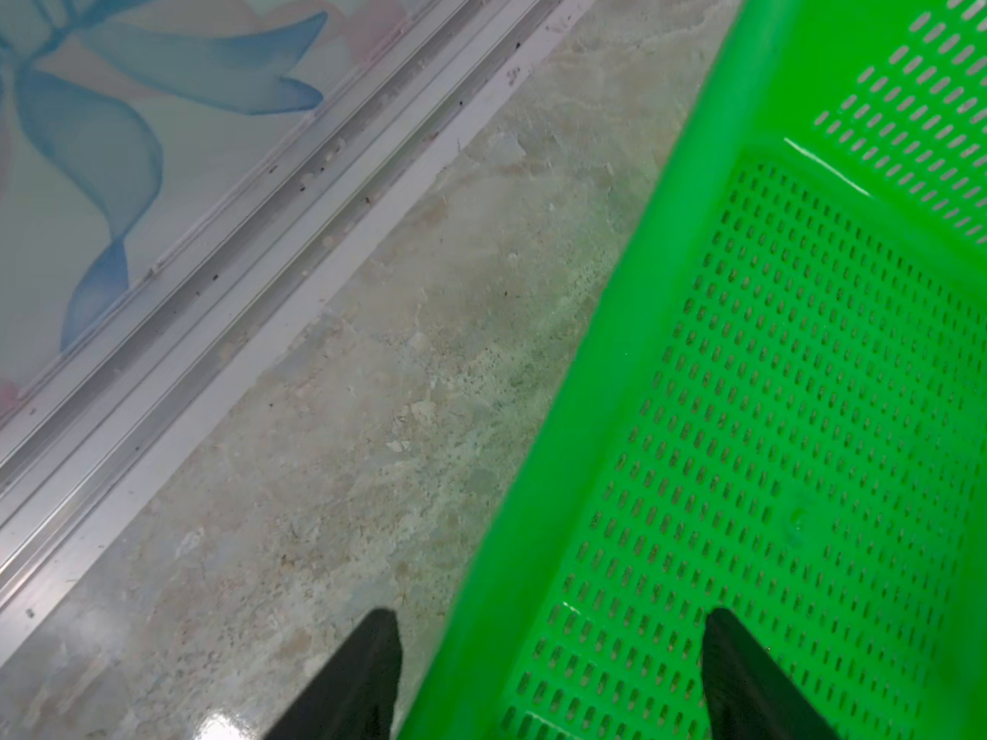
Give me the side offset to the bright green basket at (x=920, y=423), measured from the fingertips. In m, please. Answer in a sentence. Seen from the wrist camera, the bright green basket at (x=920, y=423) is offset from the fingertips by 0.171 metres to the right.
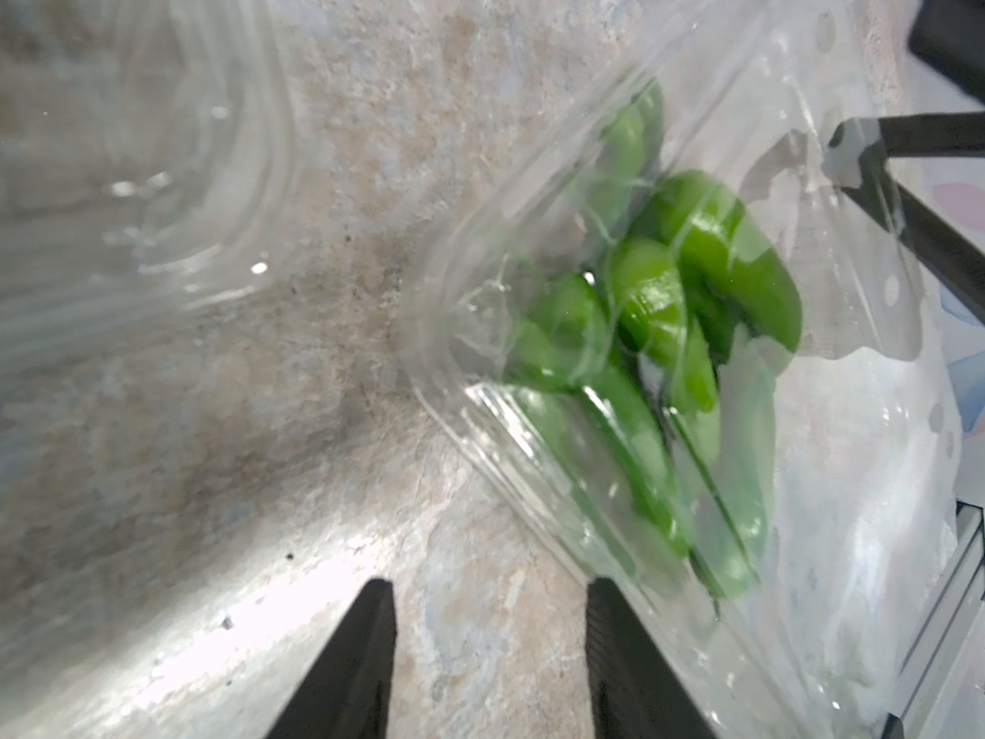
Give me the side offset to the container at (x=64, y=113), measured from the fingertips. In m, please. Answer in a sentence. Seen from the wrist camera, the container at (x=64, y=113) is offset from the fingertips by 0.076 metres to the left.
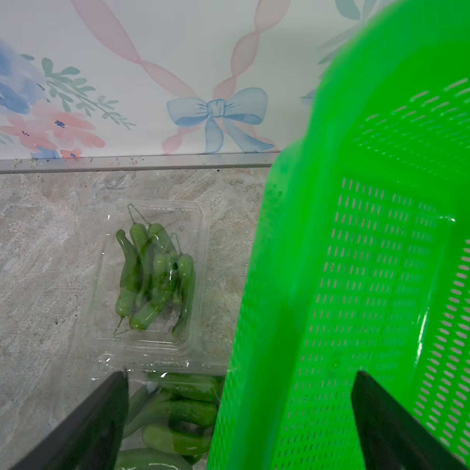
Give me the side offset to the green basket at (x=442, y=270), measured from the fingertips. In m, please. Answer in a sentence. Seen from the wrist camera, the green basket at (x=442, y=270) is offset from the fingertips by 0.189 metres to the right.
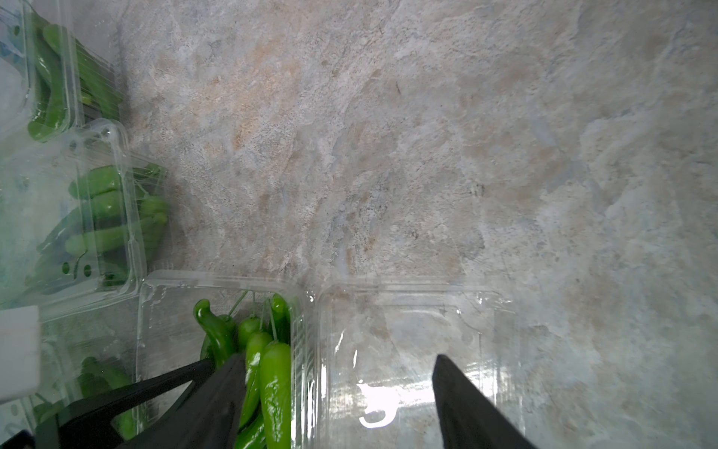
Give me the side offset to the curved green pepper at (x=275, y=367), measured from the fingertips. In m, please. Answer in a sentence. Seen from the wrist camera, the curved green pepper at (x=275, y=367) is offset from the fingertips by 0.048 metres to the left.
